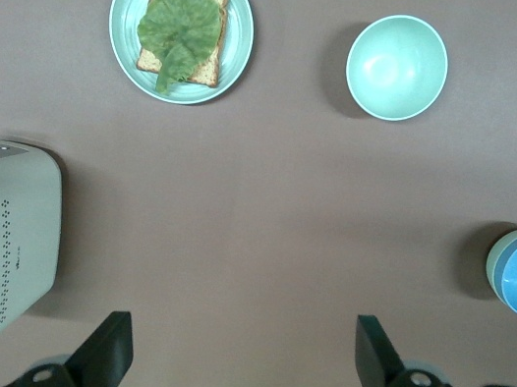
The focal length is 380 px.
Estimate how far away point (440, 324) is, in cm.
65.0
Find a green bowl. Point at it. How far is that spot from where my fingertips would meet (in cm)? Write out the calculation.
Where the fingertips would meet: at (244, 335), depth: about 16.4 cm
Green bowl: at (397, 64), depth: about 54.2 cm
Ahead = object depth - fingertip depth = 54.2 - 16.4 = 37.8 cm
Right of the fingertips: about 19.5 cm
Down from the fingertips: about -24.5 cm
Total distance = sqrt(ahead^2 + right^2 + down^2) = sqrt(37.8^2 + 19.5^2 + (-24.5)^2) = 49.1 cm
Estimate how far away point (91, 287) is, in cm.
63.6
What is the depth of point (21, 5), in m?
0.54
